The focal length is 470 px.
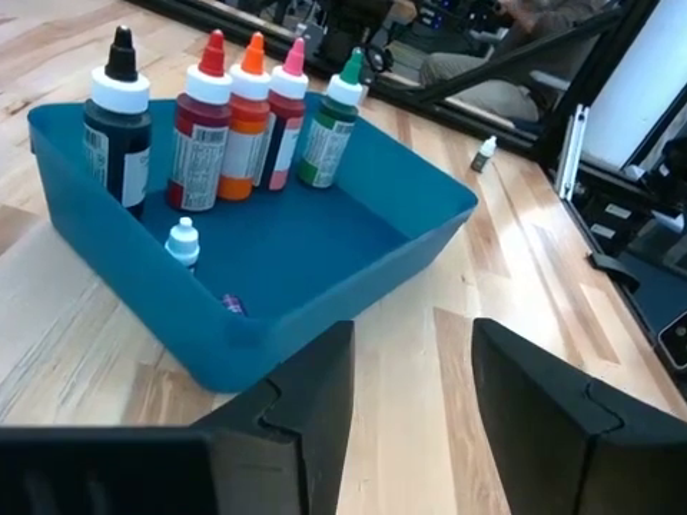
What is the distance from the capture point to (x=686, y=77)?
2754mm

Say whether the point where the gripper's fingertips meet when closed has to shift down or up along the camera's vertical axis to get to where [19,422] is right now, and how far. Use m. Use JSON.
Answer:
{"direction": "down", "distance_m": 0.049}

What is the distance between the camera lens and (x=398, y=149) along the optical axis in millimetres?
411

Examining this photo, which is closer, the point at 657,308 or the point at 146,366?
the point at 146,366

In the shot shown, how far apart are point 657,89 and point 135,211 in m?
3.558

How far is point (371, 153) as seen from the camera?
0.427m

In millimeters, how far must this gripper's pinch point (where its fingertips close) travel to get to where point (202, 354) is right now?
147

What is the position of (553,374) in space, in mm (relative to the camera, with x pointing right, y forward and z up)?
(34, 73, -19)

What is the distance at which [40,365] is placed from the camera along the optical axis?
0.222m

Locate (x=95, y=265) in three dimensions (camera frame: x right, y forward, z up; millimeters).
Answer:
(-139, 270, -5)

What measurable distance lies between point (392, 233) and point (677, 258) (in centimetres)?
171.6

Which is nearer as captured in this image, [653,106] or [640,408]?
[640,408]

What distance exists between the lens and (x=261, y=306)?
296 mm

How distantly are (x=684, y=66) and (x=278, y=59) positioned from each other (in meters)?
3.178

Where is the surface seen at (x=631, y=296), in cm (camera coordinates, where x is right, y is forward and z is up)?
(31.9, 48.7, -4.3)

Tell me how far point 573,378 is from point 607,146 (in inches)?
145.91

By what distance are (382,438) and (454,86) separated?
1.969 feet

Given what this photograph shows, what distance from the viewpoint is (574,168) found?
68.7cm

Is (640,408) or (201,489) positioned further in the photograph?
(640,408)

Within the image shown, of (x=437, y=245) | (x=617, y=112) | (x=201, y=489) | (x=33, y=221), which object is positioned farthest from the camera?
(x=617, y=112)

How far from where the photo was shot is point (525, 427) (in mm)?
73

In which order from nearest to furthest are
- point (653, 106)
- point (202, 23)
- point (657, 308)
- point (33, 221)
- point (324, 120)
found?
point (33, 221), point (324, 120), point (202, 23), point (657, 308), point (653, 106)

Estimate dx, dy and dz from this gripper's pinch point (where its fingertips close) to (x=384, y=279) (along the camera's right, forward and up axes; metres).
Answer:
(0.009, 0.196, 0.006)

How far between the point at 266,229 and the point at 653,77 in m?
3.513

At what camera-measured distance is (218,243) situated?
0.328 metres

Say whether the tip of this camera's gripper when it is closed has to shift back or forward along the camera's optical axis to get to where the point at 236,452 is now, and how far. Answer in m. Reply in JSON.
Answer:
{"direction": "back", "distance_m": 0.066}

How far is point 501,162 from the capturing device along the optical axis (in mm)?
697
